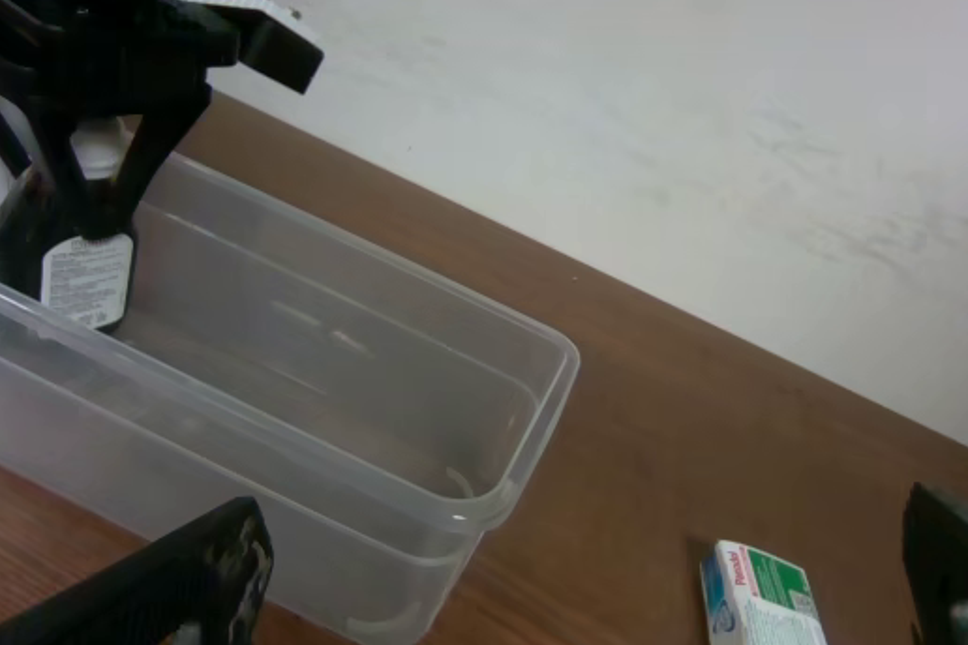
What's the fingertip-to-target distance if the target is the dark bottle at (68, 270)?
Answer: 266 millimetres from the fingertips.
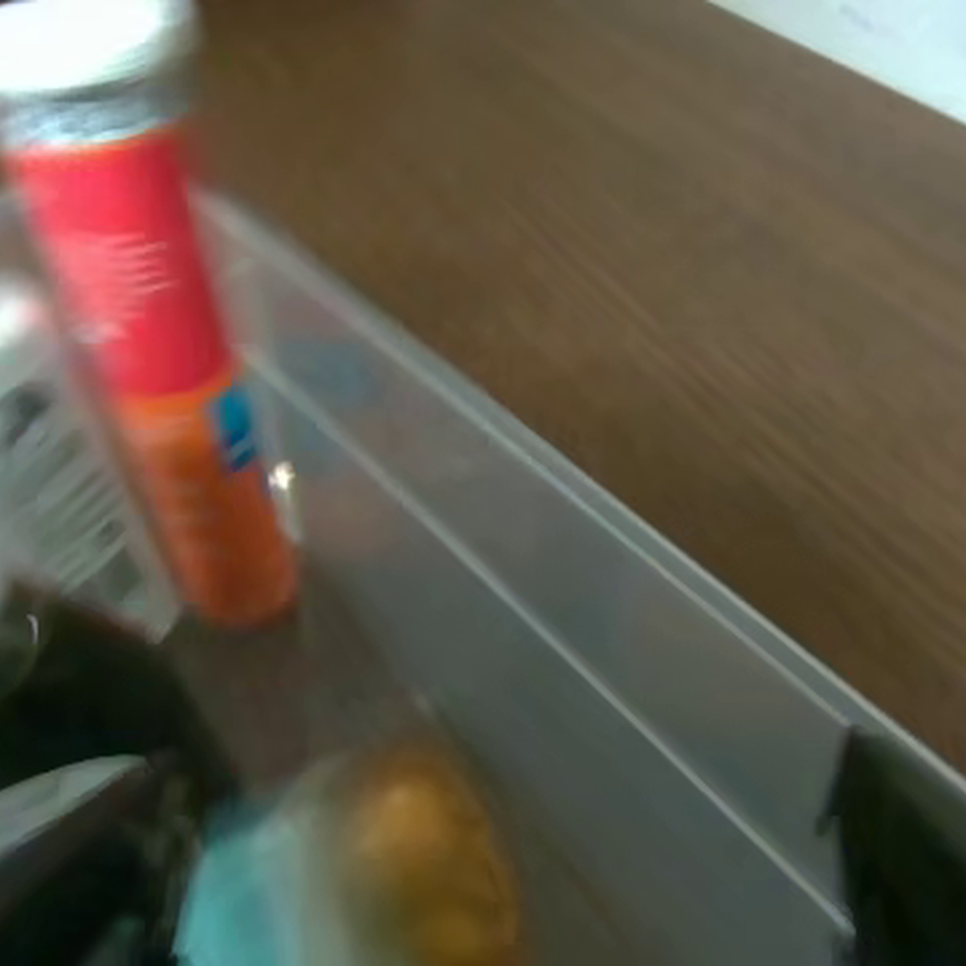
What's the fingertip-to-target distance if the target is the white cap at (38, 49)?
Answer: 132 millimetres from the fingertips.
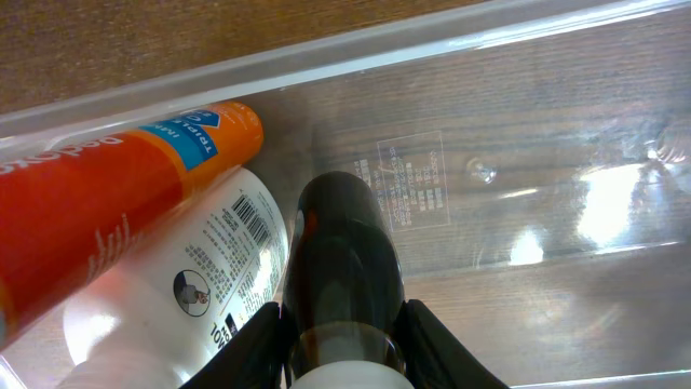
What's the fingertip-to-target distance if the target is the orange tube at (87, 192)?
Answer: 66 millimetres from the fingertips.
